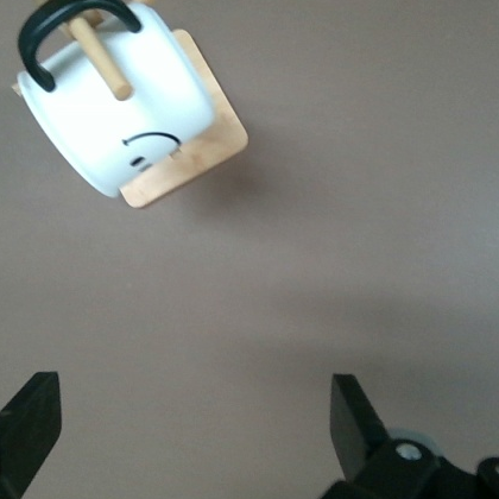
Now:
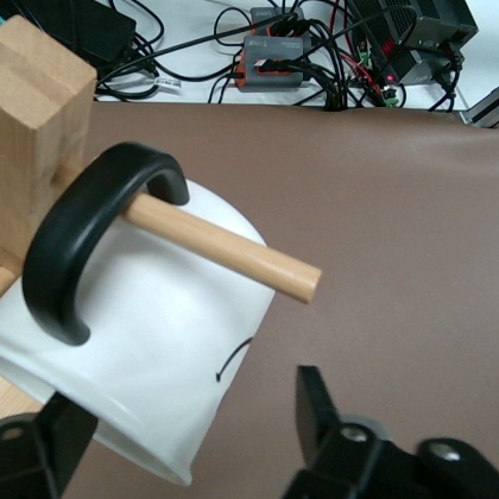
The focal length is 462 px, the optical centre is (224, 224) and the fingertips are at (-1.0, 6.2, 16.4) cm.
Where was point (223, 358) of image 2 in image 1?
[131, 133]
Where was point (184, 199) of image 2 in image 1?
[136, 31]
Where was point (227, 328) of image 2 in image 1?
[139, 116]
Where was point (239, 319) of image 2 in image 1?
[156, 117]
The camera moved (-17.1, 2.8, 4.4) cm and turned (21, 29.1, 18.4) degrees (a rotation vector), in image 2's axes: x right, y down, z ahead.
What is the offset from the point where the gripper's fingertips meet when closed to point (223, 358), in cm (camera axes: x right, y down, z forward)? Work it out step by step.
Same point in image 1: (131, 133)
Lens distortion: small
Corrected for the turn = (131, 133) rotated by (-21, -29.1, -18.4) degrees = (-174, 396)
Shift in x = -174 - 223 = -397 px
Pixels from centre = -174 - 224 = -398 px
Depth = (focal length * move right - pixels from centre * move ahead) / shift = (462 * (-17.1) - (-398) * 4.4) / (-397) = (-7900.2 - (-1751.2)) / (-397) = -6149 / (-397) = 15.5 cm
Right of the camera = (x - centre x) * depth / focal length = (223 - 224) * 15.5 / 462 = 0.0 cm
Down from the camera = (y - centre y) * depth / focal length = (358 - 224) * 15.5 / 462 = 4.5 cm
From the fingertips = (right, down, depth) - fingertips = (0.0, 4.5, 15.5) - (-1.0, 6.2, 16.4) = (1.0, -1.7, -0.9) cm
Between the fingers? maybe
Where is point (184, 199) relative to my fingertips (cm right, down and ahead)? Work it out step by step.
Same point in image 1: (136, 31)
Lens distortion: small
Corrected for the turn = (136, 31) rotated by (-21, -29.1, -18.4) degrees = (-186, 271)
Shift in x = -186 - 184 = -370 px
Pixels from centre = -186 - 224 = -410 px
Depth = (focal length * move right - pixels from centre * move ahead) / shift = (462 * (-17.1) - (-410) * 4.4) / (-370) = (-7900.2 - (-1804)) / (-370) = -6096.2 / (-370) = 16.5 cm
Right of the camera = (x - centre x) * depth / focal length = (184 - 224) * 16.5 / 462 = -1.4 cm
Down from the camera = (y - centre y) * depth / focal length = (199 - 224) * 16.5 / 462 = -0.9 cm
From the fingertips = (right, down, depth) - fingertips = (-1.4, -0.9, 16.5) - (-1.0, 6.2, 16.4) = (-0.4, -7.1, 0.1) cm
Between the fingers? no
